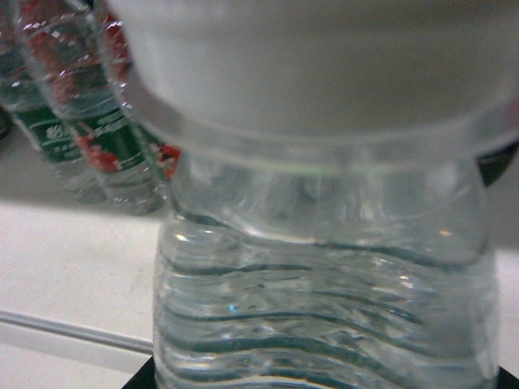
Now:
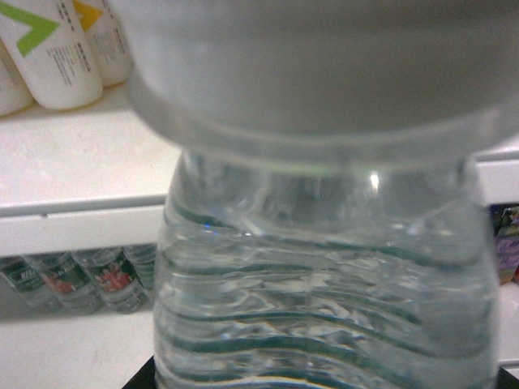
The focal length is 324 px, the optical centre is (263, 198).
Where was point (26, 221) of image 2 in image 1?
out of view
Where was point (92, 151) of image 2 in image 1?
out of view
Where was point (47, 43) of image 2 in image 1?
out of view
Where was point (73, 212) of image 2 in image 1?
out of view
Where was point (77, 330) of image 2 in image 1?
[121, 234]
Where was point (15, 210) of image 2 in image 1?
out of view
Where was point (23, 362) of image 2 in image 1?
[45, 262]
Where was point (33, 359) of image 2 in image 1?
[59, 261]
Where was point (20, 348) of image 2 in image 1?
[47, 242]
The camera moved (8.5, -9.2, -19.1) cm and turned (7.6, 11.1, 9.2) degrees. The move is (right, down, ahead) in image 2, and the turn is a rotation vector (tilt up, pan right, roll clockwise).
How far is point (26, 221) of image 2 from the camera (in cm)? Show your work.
Same point in image 1: out of view, so can't triangulate
Depth by eye ~ 20.3 cm
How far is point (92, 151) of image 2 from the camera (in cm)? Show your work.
Same point in image 1: out of view, so can't triangulate
Depth by eye ~ 24.8 cm
